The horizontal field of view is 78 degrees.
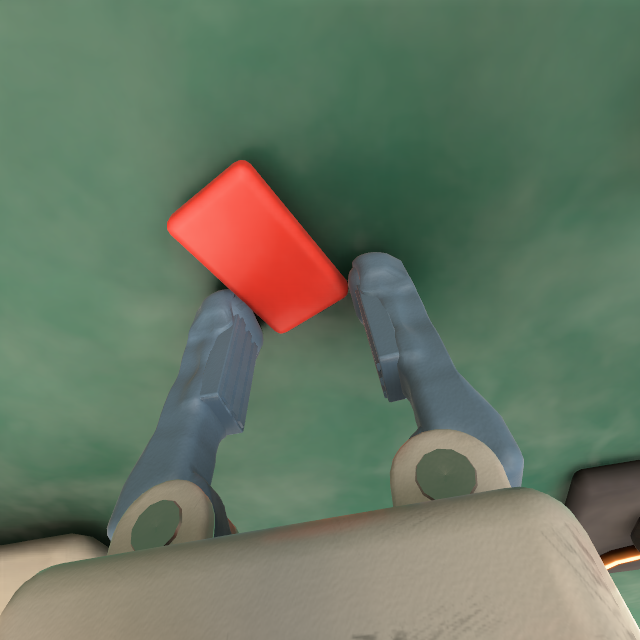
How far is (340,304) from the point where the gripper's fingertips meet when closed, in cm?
1.4

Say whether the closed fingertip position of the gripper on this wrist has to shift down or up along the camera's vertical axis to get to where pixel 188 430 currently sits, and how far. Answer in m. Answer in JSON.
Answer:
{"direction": "down", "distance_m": 0.030}

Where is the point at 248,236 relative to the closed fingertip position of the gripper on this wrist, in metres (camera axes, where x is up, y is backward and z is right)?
(0.016, 0.021, -0.013)

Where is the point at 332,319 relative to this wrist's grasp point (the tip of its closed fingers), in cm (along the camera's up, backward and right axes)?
(-0.5, -1.1, 0.9)

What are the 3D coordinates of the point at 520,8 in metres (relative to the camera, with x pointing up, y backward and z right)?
(0.066, -0.083, 0.042)

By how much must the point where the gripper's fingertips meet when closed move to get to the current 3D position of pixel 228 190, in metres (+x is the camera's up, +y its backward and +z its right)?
(0.026, 0.029, -0.017)

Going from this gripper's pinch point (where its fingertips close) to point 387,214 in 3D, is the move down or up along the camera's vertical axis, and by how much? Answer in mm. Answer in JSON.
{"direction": "up", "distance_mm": 25}

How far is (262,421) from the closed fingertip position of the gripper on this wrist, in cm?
6.9

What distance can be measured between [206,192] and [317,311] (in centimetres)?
4.6

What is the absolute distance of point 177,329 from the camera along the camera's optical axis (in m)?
0.134

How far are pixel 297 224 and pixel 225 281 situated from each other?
26 mm

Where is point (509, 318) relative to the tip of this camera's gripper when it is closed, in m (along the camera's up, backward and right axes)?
(-0.005, -0.014, 0.071)

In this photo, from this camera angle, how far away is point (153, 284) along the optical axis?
12.2 centimetres

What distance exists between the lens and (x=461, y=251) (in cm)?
11.9

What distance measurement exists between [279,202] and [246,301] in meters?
0.031

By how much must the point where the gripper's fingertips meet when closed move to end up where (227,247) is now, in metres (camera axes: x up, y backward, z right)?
(0.014, 0.019, -0.019)

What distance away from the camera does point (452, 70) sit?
0.089m

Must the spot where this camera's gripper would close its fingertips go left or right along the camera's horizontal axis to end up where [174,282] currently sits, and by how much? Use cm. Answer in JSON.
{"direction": "left", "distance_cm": 4.0}

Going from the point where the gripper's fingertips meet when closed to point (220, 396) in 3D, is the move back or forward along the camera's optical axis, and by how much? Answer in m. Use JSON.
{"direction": "back", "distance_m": 0.031}

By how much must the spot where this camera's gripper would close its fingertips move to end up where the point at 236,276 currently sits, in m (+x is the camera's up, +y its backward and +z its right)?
(0.007, 0.013, -0.018)
